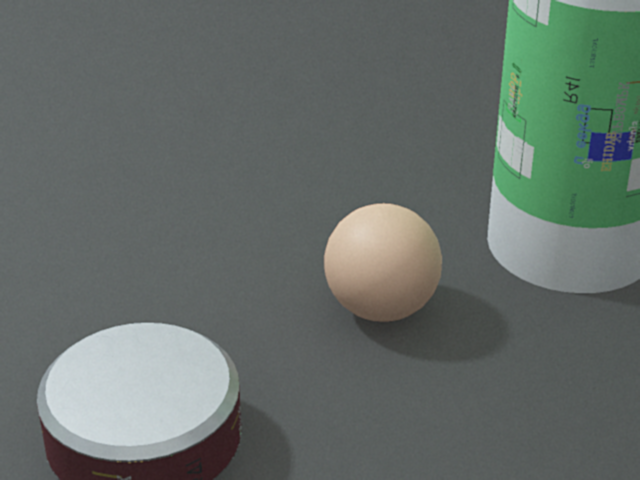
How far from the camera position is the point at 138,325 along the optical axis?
0.58 m

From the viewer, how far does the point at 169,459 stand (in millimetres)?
518

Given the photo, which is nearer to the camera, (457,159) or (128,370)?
(128,370)

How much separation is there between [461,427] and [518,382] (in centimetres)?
4.1

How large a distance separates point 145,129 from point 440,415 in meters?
0.30

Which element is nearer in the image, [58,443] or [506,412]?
[58,443]

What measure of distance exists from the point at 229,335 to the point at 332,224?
10.6 cm

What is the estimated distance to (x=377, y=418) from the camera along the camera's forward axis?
1.896 ft

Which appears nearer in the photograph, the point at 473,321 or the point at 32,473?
the point at 32,473

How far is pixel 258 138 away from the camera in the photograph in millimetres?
773

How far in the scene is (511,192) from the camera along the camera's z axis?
642 millimetres

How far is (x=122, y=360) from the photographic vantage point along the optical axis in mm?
557

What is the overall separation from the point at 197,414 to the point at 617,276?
23.9 cm

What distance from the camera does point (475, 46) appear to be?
0.87 m

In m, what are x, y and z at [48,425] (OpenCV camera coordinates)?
(-0.111, 0.076, 0.529)

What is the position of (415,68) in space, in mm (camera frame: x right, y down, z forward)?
(62, -112, 844)

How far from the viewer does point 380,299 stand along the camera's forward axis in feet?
1.98
